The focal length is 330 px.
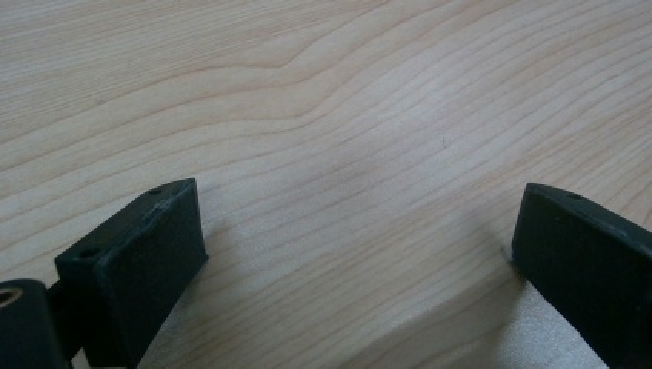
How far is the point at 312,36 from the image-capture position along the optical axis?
13.6 centimetres

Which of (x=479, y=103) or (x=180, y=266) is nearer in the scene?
(x=180, y=266)

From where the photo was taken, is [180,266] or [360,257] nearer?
[180,266]

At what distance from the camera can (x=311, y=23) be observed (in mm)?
139

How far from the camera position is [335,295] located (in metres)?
0.093

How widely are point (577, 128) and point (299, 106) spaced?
0.099 m

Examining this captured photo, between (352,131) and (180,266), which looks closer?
(180,266)

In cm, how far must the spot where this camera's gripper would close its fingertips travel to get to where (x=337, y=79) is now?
4.9

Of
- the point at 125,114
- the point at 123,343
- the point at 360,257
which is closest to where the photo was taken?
the point at 123,343

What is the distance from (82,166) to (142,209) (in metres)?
0.058

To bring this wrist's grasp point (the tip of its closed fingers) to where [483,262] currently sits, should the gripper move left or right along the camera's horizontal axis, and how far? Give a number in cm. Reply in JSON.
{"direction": "right", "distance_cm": 3.6}

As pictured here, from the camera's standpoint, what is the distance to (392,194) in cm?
10.6

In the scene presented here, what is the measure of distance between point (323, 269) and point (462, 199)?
0.049m

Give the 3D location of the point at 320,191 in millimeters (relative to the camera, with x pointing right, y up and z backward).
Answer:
(-2, -2, -106)

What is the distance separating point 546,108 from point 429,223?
0.066 metres

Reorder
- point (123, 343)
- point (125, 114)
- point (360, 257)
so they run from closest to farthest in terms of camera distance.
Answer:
1. point (123, 343)
2. point (360, 257)
3. point (125, 114)

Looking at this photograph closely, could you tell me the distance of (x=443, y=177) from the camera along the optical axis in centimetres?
10.9

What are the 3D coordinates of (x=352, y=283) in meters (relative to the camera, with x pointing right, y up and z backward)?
(0.008, -0.028, -0.094)

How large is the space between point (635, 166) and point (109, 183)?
17.3 cm

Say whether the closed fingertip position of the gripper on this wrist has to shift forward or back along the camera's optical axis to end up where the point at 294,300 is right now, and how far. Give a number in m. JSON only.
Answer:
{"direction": "back", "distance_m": 0.021}

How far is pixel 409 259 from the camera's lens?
97mm

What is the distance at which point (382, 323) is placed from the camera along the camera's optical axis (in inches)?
3.54

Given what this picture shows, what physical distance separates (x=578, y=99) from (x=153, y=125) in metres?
0.155

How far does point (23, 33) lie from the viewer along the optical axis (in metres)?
0.135

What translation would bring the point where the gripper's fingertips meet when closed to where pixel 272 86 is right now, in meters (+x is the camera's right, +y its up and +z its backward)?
(-0.029, 0.044, -0.011)

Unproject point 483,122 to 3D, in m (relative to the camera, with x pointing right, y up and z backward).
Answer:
(0.056, 0.022, -0.118)

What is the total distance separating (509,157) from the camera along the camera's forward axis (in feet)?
0.368
